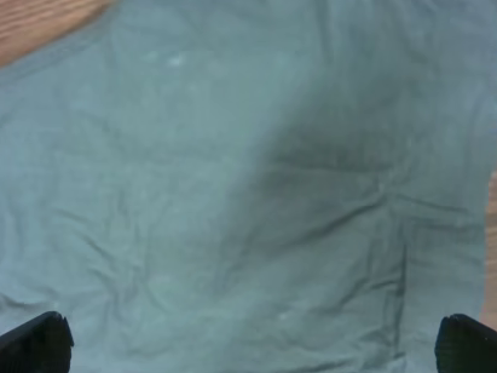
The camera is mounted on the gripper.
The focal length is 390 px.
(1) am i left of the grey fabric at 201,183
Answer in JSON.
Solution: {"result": false}
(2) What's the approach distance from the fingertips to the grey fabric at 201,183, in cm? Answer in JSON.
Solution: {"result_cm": 19.2}
